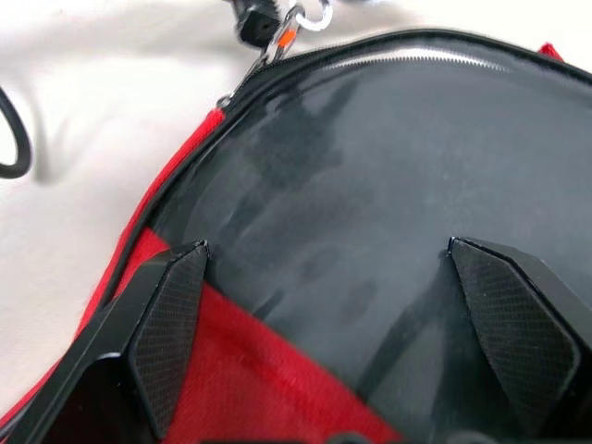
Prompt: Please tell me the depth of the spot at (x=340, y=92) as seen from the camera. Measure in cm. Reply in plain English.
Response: Maybe 13.3 centimetres.

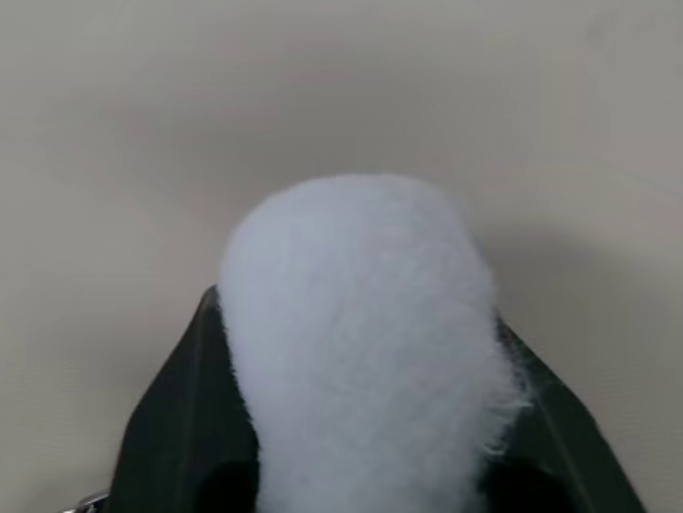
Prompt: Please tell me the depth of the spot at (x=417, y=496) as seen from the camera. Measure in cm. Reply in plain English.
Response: Maybe 5.9 centimetres.

